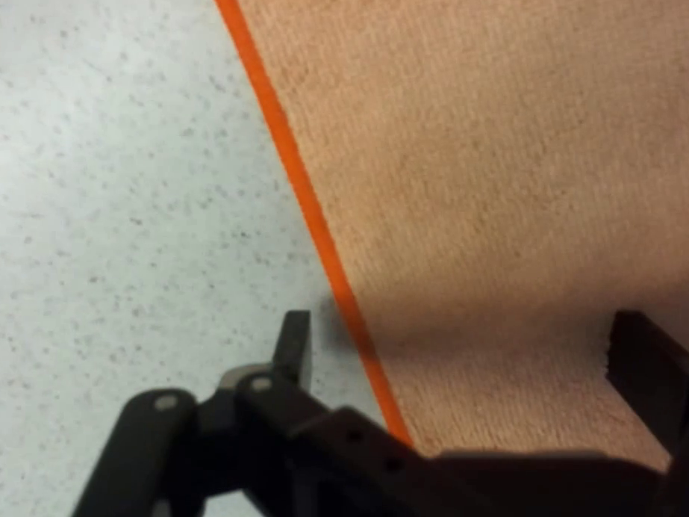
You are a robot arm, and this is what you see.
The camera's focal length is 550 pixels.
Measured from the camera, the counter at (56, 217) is 17.4 cm away.
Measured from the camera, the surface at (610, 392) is 16.8 cm away.
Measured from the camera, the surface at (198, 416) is 11.2 cm away.
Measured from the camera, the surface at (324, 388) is 18.3 cm away.
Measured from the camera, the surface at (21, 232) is 17.8 cm away.
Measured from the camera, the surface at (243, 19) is 14.5 cm away.
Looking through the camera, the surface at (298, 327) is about 14.3 cm away.
